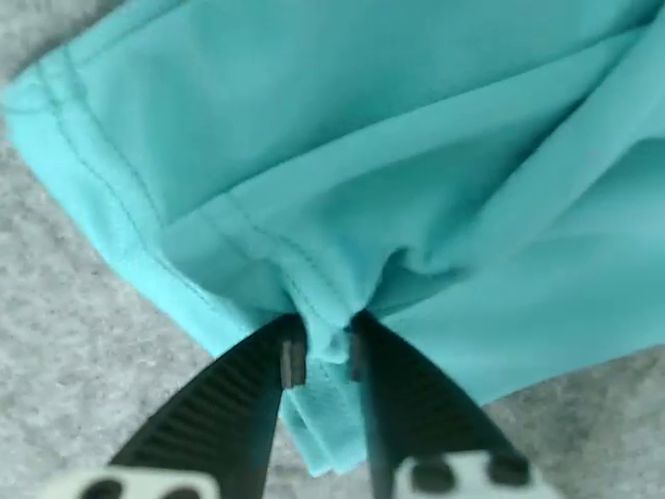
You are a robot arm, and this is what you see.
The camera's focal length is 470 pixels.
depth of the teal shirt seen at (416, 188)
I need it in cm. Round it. Roughly 11cm from the viewpoint.
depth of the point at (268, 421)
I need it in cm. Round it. Roughly 10cm from the viewpoint.
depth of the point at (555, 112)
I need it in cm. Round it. Roughly 10cm from the viewpoint.
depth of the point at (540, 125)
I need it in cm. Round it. Roughly 10cm from the viewpoint.
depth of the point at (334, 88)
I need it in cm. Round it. Roughly 10cm from the viewpoint.
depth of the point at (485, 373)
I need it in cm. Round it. Roughly 14cm from the viewpoint.
